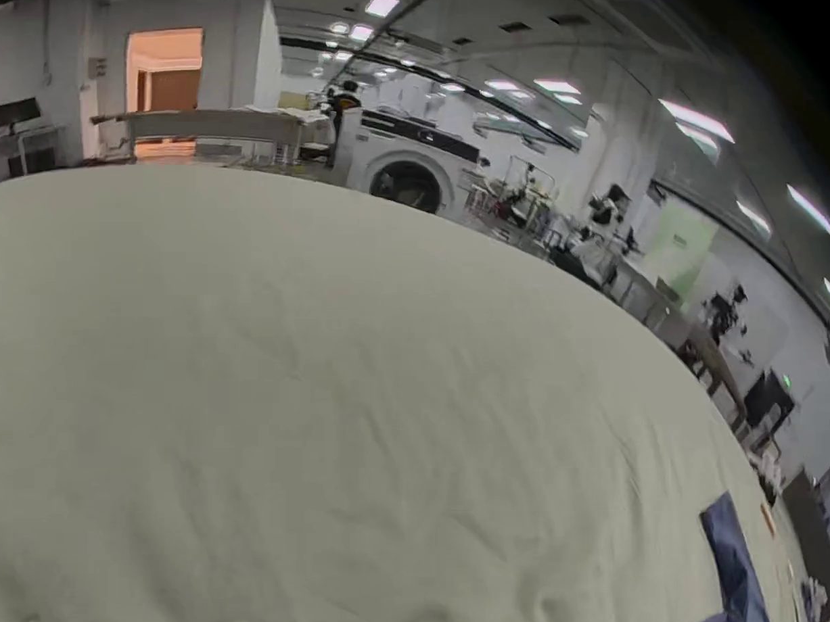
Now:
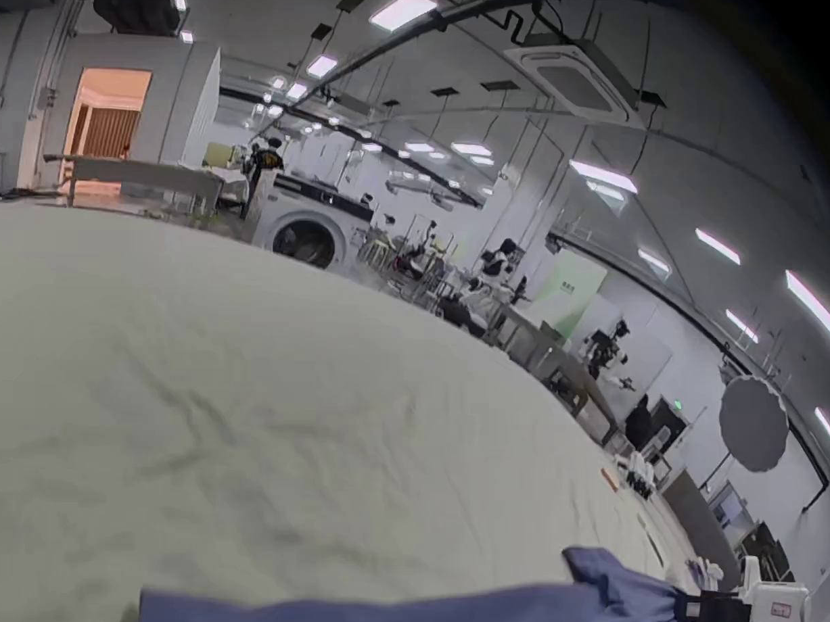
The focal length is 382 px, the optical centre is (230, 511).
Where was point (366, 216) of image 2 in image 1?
[471, 154]
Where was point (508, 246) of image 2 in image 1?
[615, 193]
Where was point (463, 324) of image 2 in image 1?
[577, 278]
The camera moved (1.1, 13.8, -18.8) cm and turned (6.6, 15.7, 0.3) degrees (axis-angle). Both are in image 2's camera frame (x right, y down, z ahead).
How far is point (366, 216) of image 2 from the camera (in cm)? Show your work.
In image 1: (471, 154)
Lens distortion: too large to triangulate
Depth ≈ 159.6 cm
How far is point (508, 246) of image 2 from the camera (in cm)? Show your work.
In image 1: (615, 193)
Lens distortion: too large to triangulate
Depth ≈ 325.2 cm
